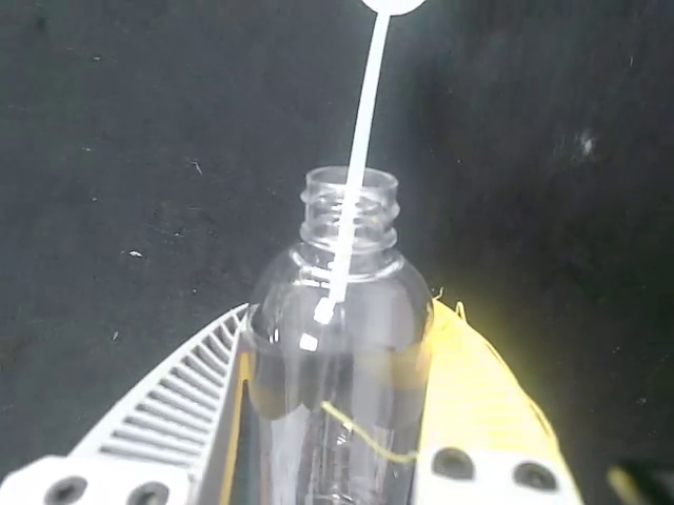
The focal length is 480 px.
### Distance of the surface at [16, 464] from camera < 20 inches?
Yes.

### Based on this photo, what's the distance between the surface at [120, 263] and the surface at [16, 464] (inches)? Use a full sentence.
The surface at [120, 263] and the surface at [16, 464] are 4.9 inches apart.

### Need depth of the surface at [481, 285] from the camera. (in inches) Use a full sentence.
The distance from the camera to the surface at [481, 285] is 8.0 inches.

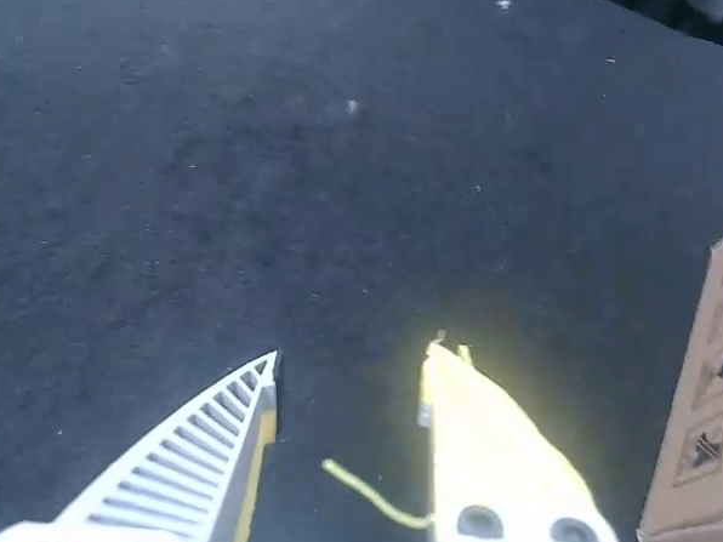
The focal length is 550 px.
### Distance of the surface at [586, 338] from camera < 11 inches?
Yes.

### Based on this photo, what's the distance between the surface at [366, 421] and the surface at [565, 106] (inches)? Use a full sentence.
The surface at [366, 421] and the surface at [565, 106] are 8.2 inches apart.

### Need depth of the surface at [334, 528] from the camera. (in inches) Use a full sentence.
The distance from the camera to the surface at [334, 528] is 6.9 inches.

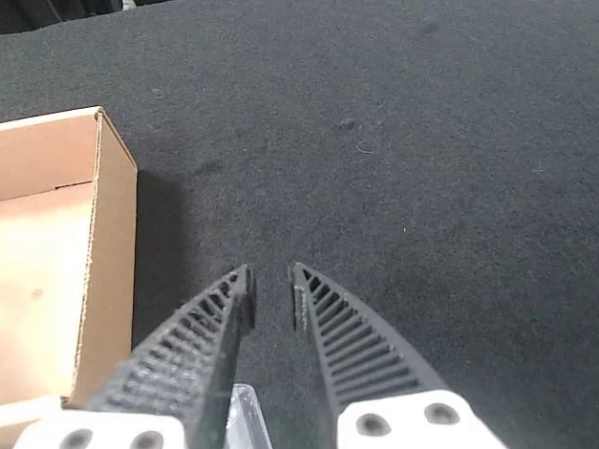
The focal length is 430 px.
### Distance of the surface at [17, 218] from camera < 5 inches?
No.

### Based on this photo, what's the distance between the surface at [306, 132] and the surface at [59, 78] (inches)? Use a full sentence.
The surface at [306, 132] and the surface at [59, 78] are 7.7 inches apart.

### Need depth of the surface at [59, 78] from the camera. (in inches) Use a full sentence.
The distance from the camera to the surface at [59, 78] is 12.5 inches.

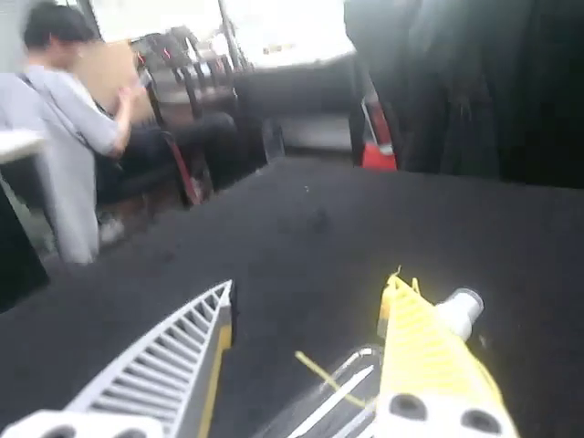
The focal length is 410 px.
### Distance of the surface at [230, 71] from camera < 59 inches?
No.

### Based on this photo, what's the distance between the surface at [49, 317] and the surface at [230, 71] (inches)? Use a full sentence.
The surface at [49, 317] and the surface at [230, 71] are 103.0 inches apart.

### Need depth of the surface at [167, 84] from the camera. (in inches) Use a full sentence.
The distance from the camera to the surface at [167, 84] is 104.7 inches.

